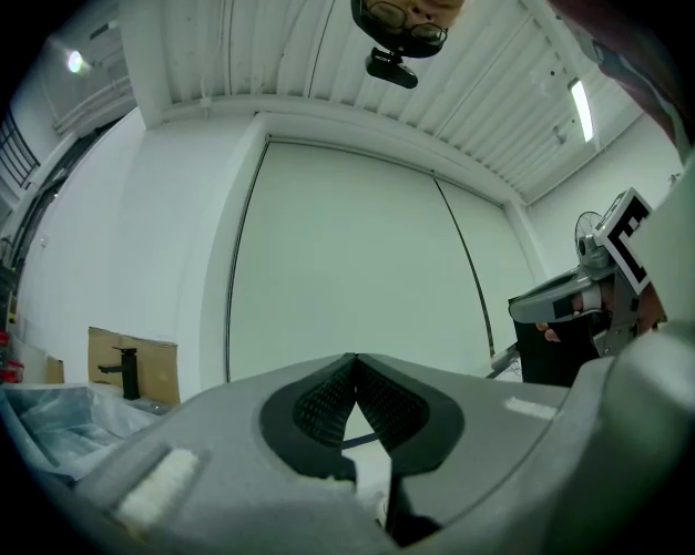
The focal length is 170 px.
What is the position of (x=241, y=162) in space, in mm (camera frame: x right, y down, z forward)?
(-593, -637, 728)

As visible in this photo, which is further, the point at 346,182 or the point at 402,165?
the point at 402,165

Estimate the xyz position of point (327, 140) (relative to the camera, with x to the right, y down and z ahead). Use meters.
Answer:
(-0.182, -1.221, 1.230)

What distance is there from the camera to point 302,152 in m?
1.154

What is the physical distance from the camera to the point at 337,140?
124.3cm

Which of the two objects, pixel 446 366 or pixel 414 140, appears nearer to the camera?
pixel 446 366

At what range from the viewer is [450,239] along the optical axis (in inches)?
50.11

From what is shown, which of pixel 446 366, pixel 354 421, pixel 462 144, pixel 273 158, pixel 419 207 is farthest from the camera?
pixel 462 144

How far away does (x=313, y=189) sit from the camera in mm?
1041

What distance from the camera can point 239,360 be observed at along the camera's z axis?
2.041ft

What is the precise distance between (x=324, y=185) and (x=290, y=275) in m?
0.698

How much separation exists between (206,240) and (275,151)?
1.015 m

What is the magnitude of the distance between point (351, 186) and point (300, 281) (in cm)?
81.6

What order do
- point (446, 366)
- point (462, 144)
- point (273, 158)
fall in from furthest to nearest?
1. point (462, 144)
2. point (273, 158)
3. point (446, 366)

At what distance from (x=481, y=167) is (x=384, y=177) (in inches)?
66.58

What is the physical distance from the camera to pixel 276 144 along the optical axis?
1122mm

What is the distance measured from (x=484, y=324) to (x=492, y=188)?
217.6 cm

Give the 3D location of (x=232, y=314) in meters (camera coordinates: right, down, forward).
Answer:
(-0.529, 0.170, 0.677)

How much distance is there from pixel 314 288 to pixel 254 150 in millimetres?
1022

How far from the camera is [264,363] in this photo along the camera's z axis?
65.0cm

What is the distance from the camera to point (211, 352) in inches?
19.65

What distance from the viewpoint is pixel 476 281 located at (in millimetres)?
1201

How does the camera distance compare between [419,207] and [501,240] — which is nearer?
[419,207]
